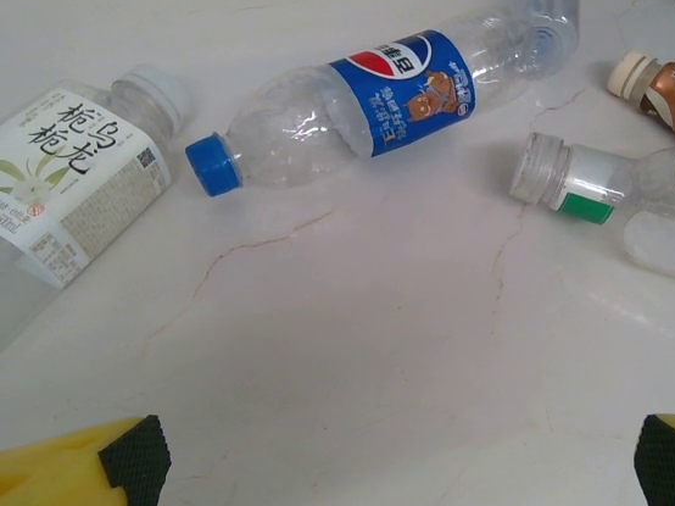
Q1. in the frame, does the blue label near <412, 84> sit left or right of the white printed label near <82, 171>?
A1. right

Q2. Starting from the blue label near <412, 84>, which way in the image do you go to reach the white printed label near <82, 171>: up or down?
A2. down

Q3. Moving 30 centimetres along the pointing direction, do the gripper's fingertips overshoot the white printed label near <82, 171>? Reply YES or NO.
A3. YES

